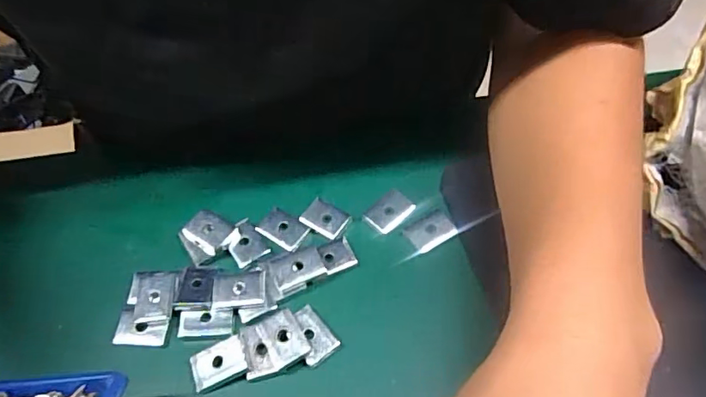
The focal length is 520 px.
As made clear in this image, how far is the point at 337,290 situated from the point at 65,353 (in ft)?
0.49

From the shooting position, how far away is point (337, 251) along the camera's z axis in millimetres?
299

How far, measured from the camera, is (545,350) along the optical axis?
177 millimetres

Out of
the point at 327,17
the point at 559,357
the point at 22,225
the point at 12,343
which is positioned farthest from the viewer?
the point at 22,225

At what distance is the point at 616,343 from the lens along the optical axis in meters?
0.18

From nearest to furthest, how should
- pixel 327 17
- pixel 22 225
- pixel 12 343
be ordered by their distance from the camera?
1. pixel 327 17
2. pixel 12 343
3. pixel 22 225

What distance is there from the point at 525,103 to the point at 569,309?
4.92 inches

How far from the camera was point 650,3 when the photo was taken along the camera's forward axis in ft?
0.83

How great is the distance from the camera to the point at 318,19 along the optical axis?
0.24m

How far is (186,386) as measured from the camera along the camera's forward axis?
0.26m

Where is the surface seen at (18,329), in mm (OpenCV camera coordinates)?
(-185, 73, 289)

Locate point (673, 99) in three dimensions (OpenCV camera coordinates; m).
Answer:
(0.178, -0.055, 0.290)

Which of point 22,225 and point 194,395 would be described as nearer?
point 194,395

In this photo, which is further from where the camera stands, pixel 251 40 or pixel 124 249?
pixel 124 249

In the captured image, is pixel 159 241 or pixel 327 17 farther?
pixel 159 241

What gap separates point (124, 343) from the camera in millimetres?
276

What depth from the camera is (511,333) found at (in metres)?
0.19

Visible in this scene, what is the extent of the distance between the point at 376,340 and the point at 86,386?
0.450 feet

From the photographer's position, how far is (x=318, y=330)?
10.71 inches

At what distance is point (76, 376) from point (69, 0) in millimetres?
158

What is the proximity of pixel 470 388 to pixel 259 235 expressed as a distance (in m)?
0.16

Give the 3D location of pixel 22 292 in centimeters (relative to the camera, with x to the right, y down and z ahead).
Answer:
(-19.0, 5.4, 30.0)

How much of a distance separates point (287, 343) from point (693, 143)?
0.24m
